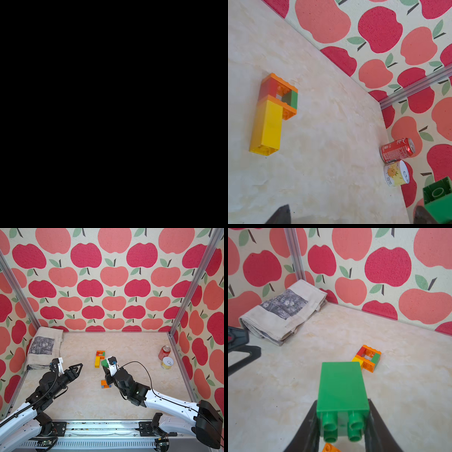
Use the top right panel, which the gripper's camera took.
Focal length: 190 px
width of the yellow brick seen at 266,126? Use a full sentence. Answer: In reality, the yellow brick seen at 266,126 is 4.3 cm wide.
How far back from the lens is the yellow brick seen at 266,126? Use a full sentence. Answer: The camera sees the yellow brick seen at 266,126 at a depth of 29.3 cm.
